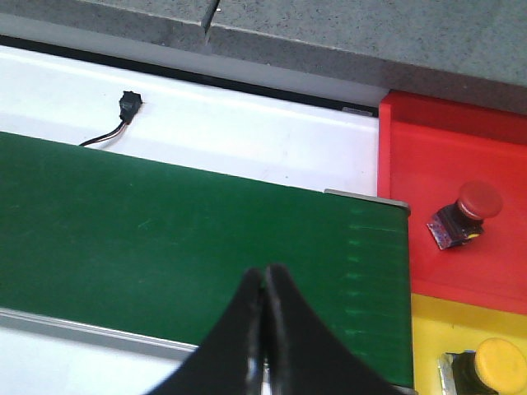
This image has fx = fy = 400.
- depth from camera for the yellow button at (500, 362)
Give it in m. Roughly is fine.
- It's 0.29 m away.
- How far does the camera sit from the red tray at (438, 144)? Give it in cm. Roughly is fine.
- It's about 50 cm away.
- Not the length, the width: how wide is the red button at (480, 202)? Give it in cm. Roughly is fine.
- Maybe 4 cm.
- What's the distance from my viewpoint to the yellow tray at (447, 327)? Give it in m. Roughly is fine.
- 0.38 m.
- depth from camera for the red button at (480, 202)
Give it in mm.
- I'd estimate 366 mm.
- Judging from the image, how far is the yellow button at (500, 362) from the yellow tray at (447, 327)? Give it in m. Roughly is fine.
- The distance is about 0.09 m.
